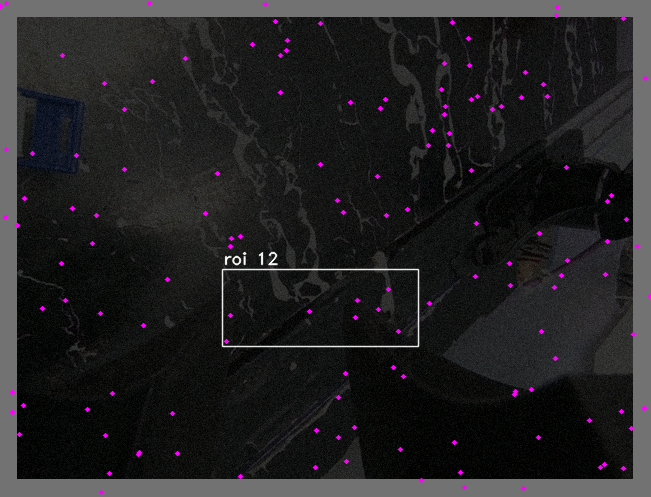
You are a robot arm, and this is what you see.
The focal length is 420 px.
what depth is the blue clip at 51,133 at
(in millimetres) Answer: 140 mm
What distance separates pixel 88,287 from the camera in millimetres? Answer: 179 mm
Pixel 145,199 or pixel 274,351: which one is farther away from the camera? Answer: Pixel 274,351
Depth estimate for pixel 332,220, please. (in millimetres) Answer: 269 mm
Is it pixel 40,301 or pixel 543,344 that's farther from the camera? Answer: Pixel 543,344
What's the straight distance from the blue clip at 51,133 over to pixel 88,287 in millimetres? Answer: 71 mm
